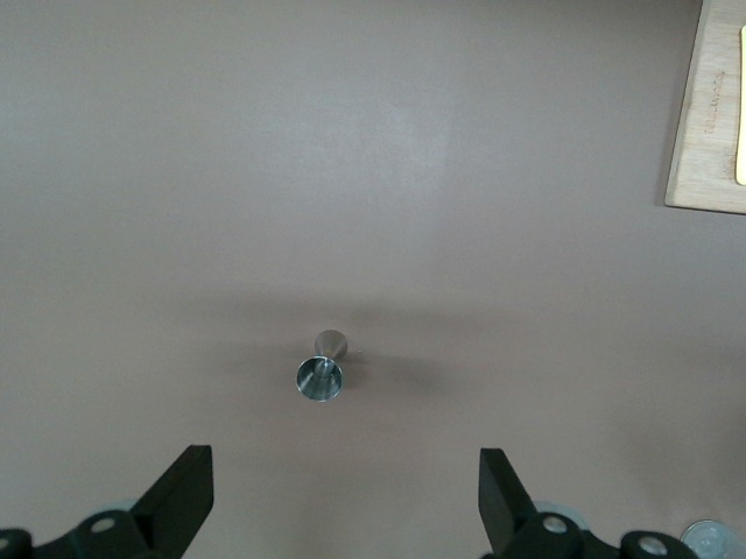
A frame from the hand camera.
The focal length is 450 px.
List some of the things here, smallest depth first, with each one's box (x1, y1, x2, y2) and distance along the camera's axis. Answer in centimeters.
silver metal jigger: [297, 330, 347, 402]; 46.4 cm
wooden board: [666, 0, 746, 214]; 52.2 cm

